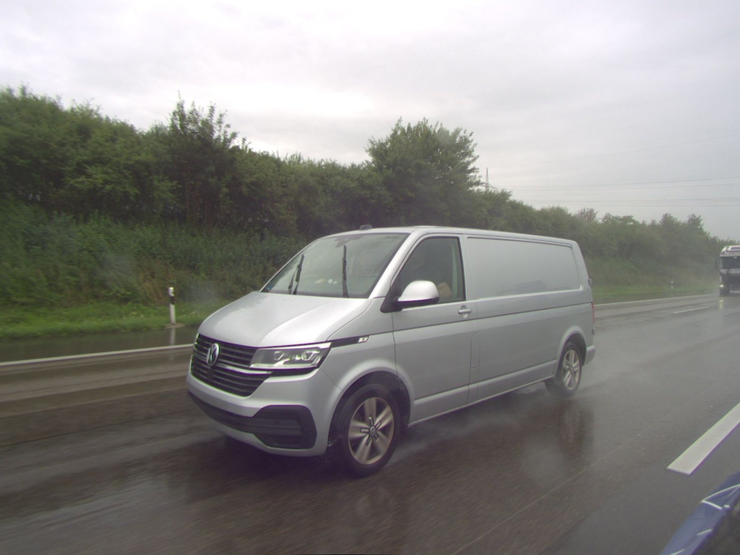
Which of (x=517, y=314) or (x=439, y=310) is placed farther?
(x=517, y=314)

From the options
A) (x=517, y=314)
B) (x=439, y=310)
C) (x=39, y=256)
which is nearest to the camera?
(x=439, y=310)

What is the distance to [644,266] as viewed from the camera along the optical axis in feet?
173

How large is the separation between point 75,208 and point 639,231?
54202 millimetres

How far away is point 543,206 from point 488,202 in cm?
1327

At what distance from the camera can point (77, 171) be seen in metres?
16.5

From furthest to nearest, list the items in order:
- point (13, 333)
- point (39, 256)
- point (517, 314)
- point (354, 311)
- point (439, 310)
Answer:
1. point (39, 256)
2. point (13, 333)
3. point (517, 314)
4. point (439, 310)
5. point (354, 311)

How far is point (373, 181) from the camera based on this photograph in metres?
26.0

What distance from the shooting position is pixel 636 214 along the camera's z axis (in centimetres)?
5291

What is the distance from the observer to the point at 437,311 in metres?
3.92

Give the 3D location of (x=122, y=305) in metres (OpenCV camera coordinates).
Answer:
(-7.98, 0.86, 14.41)

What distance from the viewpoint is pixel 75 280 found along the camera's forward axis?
14.0 m

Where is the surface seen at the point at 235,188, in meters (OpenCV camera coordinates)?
(-6.26, -3.99, 20.94)

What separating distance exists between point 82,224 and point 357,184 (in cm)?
1408

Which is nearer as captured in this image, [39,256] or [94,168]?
[39,256]

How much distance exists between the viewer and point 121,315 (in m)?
13.5

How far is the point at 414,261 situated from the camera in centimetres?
384

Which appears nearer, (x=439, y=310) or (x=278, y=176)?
(x=439, y=310)

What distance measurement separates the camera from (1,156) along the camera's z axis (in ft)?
50.8

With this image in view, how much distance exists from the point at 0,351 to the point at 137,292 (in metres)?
3.97

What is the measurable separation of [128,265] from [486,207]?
25243 millimetres

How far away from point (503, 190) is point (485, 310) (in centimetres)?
3555

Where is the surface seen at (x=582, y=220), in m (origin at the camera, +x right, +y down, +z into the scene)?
(20.75, -5.33, 45.87)
